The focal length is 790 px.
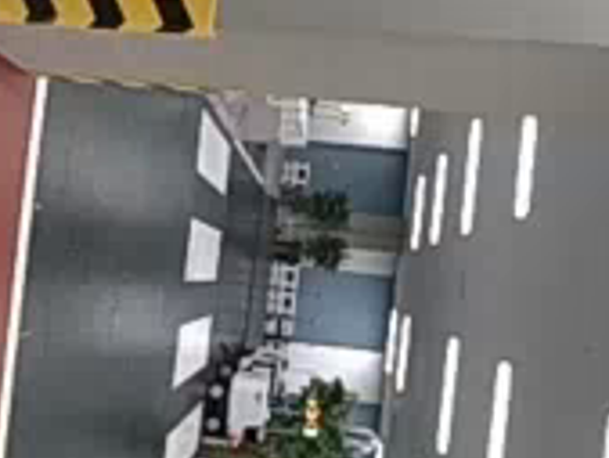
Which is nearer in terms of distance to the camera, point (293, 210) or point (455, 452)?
point (455, 452)

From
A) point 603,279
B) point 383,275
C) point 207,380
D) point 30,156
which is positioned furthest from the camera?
point 383,275

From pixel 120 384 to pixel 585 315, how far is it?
271.3 cm

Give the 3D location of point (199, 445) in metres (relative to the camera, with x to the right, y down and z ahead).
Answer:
(-1.067, 2.191, 7.787)

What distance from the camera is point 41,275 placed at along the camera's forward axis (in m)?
3.279

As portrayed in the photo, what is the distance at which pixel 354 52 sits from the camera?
7.343 ft

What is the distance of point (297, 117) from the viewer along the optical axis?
9.884 meters

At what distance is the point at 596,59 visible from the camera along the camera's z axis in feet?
7.030

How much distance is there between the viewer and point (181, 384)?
6437 mm

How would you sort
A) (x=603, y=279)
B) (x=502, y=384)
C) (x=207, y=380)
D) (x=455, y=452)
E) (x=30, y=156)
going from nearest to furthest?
1. (x=30, y=156)
2. (x=603, y=279)
3. (x=502, y=384)
4. (x=455, y=452)
5. (x=207, y=380)

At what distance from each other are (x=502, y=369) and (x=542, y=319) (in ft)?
2.333

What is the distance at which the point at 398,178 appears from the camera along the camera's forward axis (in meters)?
10.322

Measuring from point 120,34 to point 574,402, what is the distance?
3285 millimetres

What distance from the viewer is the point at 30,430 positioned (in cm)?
329.6

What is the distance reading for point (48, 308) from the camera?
3402mm

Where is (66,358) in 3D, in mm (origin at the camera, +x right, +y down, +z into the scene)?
(-1149, 627, 3667)

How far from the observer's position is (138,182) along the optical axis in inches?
182.40

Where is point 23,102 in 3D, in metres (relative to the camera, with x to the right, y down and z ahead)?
(-1.108, -0.496, 3.004)

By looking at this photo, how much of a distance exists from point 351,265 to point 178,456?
14.298ft

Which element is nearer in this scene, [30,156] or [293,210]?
[30,156]

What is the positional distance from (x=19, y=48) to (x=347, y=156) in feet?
26.357

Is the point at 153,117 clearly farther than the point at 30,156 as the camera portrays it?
Yes

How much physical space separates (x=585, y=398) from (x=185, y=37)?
10.079 feet
